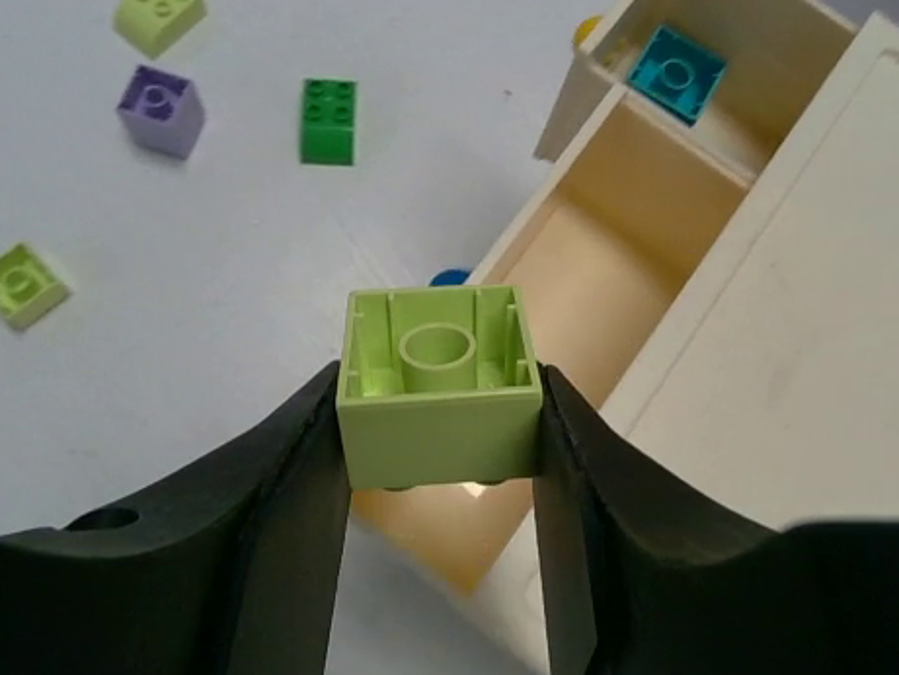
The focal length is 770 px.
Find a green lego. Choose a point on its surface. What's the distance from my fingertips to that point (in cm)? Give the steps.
Where the fingertips would meet: at (446, 381), depth ~ 14.9 cm
Green lego: at (441, 391), depth ~ 13.3 cm
Forward = object depth - fingertip depth = 13.3 - 14.9 = -1.6 cm
Right of the fingertips ~ 0.0 cm
Down from the fingertips ~ 0.0 cm
Straight-line distance = sqrt(forward**2 + right**2 + down**2) = sqrt((-1.6)**2 + 0.0**2 + 0.0**2) = 1.6 cm
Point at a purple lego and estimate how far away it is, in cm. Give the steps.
Pixel: (158, 110)
Edge pixels: (121, 98), (202, 126)
Size in pixels = sqrt((202 - 121)**2 + (126 - 98)**2) = 86 px
Physical size ~ 4.6 cm
Depth = focal length * physical size / size in pixels = 770 * 4.6 / 86 = 41.2 cm
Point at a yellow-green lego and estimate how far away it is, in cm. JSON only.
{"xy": [20, 285], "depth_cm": 40.9}
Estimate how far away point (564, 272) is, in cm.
28.9
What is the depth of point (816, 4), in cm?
25.5
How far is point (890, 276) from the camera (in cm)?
22.6
